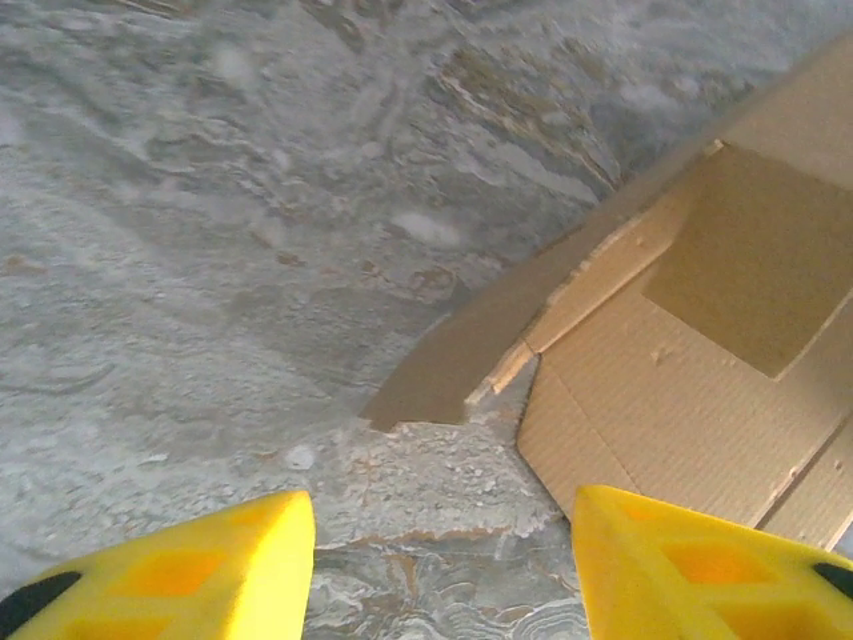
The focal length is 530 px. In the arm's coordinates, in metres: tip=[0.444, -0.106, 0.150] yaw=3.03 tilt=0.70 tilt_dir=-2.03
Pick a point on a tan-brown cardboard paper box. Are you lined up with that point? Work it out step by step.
Tan-brown cardboard paper box: pixel (697, 300)
Where the gripper would land, going straight down: (353, 468)
Gap right in the image ≈ 0.068 m
Gap up in the image ≈ 0.046 m
Image right, in the arm's axes = (cos(yaw), sin(yaw)) = (cos(3.03), sin(3.03)) = (-0.994, 0.111)
Image up, in the arm's axes = (-sin(yaw), cos(yaw)) = (-0.111, -0.994)
Move = gap right × image right + gap up × image up = 0.068 × (-0.994, 0.111) + 0.046 × (-0.111, -0.994) = (-0.073, -0.038) m
Target = tip + move = (0.444, -0.106) + (-0.073, -0.038) = (0.371, -0.144) m
Length of the move = √((-0.073)² + (-0.038)²) = 0.082 m
Lined up (within 0.02 m)? 0.082 ≥ 0.02, so no
